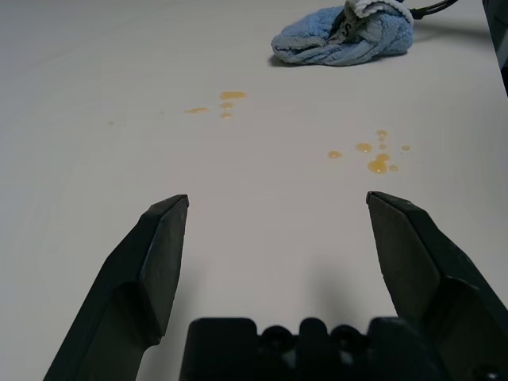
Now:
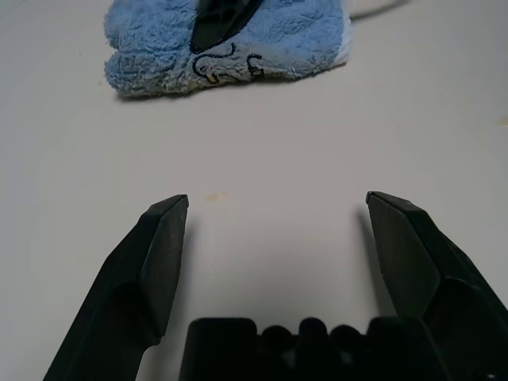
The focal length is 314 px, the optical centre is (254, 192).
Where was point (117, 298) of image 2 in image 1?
on the gripper
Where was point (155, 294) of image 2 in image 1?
on the gripper
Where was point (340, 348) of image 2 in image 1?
on the gripper
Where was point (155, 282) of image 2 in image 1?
on the gripper
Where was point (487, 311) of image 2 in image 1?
on the gripper
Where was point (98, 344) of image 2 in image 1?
on the gripper
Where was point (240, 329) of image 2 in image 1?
on the gripper
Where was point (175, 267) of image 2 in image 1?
on the gripper
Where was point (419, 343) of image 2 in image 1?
on the gripper
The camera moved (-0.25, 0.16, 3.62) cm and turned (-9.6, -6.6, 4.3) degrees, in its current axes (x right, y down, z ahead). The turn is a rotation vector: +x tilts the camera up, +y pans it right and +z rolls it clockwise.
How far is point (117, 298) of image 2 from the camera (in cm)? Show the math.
In image 1: it moves with the camera, so can't triangulate
Depth by eye ≈ 7.1 cm
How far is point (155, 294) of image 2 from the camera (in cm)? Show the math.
In image 1: it moves with the camera, so can't triangulate
Depth by eye ≈ 8.0 cm
